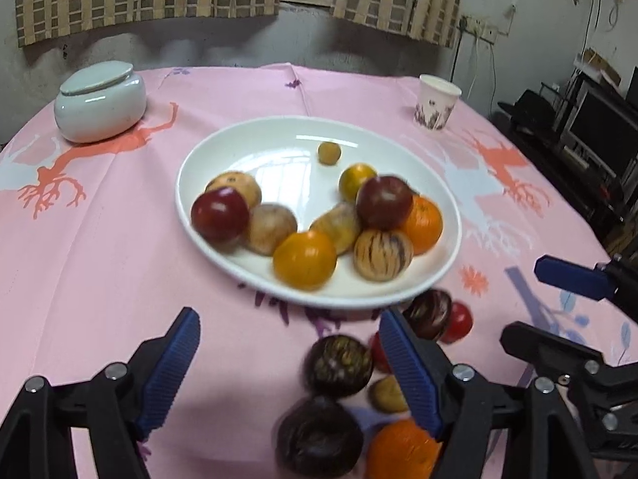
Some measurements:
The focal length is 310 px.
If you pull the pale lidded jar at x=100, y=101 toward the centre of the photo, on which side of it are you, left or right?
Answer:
Right
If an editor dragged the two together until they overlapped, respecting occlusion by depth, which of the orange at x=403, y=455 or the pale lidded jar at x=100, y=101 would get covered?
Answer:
The pale lidded jar
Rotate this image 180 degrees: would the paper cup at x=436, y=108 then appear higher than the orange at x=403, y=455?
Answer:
No
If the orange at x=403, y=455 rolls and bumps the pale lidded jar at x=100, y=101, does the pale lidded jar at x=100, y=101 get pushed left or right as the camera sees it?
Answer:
Left
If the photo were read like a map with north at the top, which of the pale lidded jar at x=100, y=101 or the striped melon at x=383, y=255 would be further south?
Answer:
The striped melon
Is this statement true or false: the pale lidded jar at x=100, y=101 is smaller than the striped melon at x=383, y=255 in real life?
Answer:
False
